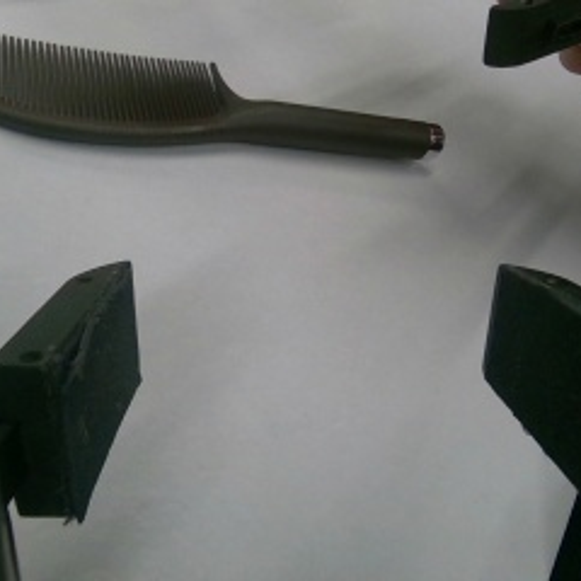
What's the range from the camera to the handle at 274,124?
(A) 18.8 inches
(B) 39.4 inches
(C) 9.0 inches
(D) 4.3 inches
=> (C)
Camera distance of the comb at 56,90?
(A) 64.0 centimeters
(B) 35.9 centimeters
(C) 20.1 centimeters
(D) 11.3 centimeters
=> (C)
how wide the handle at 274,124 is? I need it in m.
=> 0.017 meters
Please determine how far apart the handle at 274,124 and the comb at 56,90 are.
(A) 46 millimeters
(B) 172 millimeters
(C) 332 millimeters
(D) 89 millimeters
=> (D)
